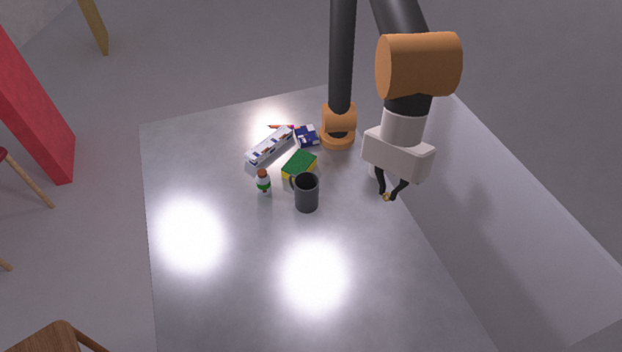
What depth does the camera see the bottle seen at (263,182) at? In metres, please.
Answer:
1.12
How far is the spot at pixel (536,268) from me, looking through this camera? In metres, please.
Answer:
1.13
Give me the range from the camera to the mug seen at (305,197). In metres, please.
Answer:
1.06
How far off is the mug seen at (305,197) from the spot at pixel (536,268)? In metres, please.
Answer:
0.74
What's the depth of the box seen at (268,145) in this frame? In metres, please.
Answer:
1.26
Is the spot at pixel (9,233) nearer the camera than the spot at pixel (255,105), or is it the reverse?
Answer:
spot at pixel (255,105)
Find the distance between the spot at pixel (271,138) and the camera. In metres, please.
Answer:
1.28
